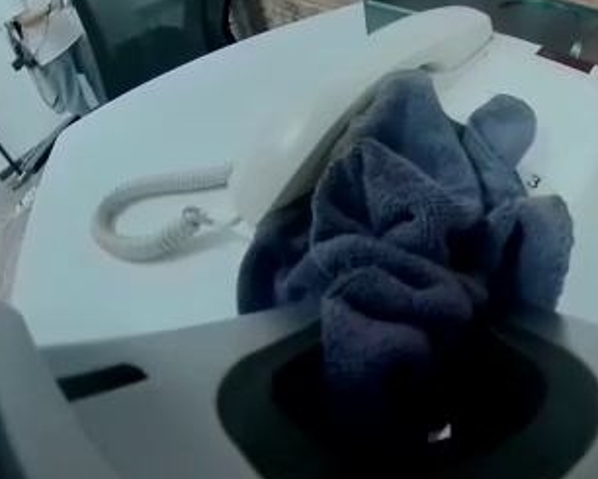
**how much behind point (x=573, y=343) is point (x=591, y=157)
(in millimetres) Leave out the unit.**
29

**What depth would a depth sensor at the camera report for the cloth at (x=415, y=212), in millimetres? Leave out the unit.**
80

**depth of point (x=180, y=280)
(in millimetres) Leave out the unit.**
207

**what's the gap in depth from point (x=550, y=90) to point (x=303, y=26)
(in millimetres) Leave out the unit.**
333

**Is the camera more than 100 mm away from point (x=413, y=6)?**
Yep.

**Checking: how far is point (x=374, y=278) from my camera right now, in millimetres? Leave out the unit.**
80

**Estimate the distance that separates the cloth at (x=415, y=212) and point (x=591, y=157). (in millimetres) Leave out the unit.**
95

